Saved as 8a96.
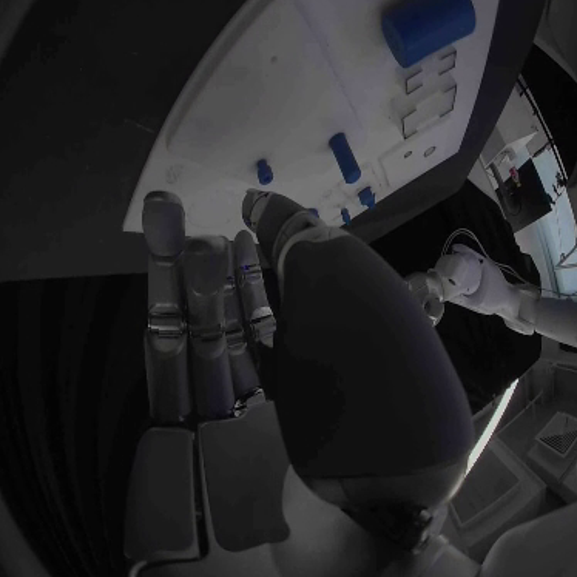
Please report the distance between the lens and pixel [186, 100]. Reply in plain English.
Maybe 9.5 cm.
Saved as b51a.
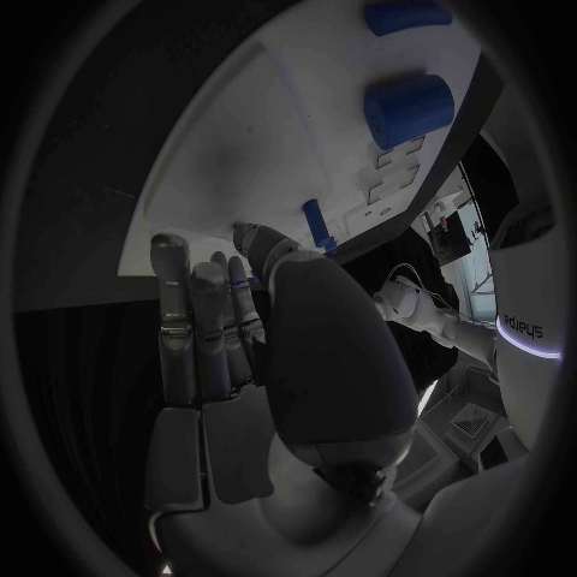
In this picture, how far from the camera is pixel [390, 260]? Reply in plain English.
121.4 cm or so.
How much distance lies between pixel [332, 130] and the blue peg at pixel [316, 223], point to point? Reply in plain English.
It comes to 6.8 cm.
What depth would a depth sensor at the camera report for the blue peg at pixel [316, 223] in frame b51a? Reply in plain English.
About 14.5 cm.
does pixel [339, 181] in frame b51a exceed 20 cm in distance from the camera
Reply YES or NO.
NO
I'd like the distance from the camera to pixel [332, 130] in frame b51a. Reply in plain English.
That's 8.9 cm.
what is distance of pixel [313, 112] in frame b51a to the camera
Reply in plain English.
The camera is 7.4 cm from pixel [313, 112] in frame b51a.
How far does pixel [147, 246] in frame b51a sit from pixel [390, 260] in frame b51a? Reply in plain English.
My estimate is 152.6 cm.
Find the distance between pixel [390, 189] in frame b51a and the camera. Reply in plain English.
About 15.3 cm.
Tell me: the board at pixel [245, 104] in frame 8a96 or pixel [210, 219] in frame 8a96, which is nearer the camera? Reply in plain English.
The board at pixel [245, 104] in frame 8a96, it seems.
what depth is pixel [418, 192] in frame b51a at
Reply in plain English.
The camera is 22.9 cm from pixel [418, 192] in frame b51a.
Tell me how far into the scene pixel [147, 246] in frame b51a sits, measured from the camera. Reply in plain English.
It's about 11.6 cm away.
